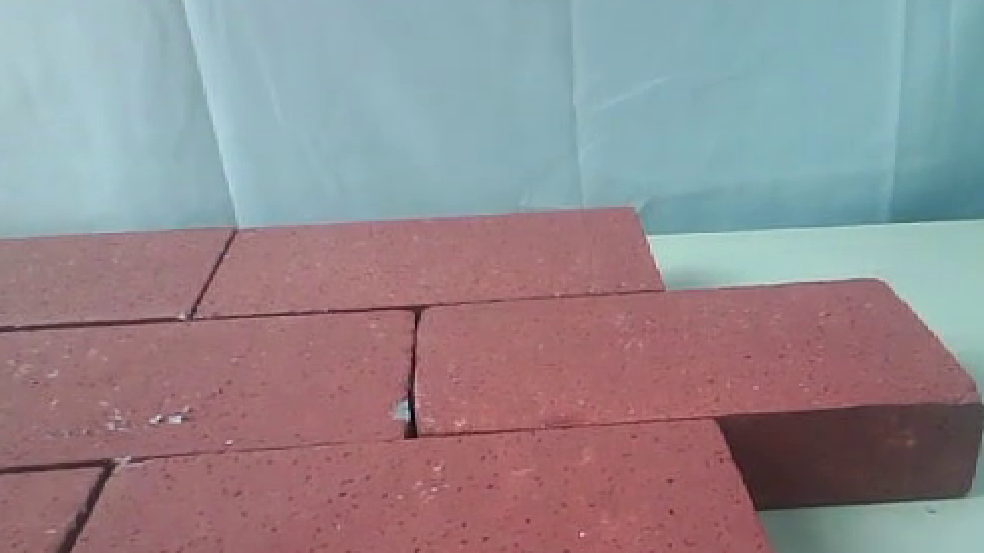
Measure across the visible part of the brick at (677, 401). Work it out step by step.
Actual size ~ 23.1 cm
Edge pixels: (416, 417), (973, 384)
Apparent size = sqrt((973 - 416)**2 + (417 - 384)**2) = 558 px
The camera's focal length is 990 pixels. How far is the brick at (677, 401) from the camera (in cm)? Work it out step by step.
Depth = focal length * actual size / apparent size = 990 * 23.1 / 558 = 41.0 cm
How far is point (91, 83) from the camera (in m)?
0.67
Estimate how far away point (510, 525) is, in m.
0.35
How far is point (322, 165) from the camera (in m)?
0.71
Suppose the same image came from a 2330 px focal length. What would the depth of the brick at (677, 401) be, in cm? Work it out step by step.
Depth = focal length * actual size / apparent size = 2330 * 23.1 / 558 = 96.5 cm
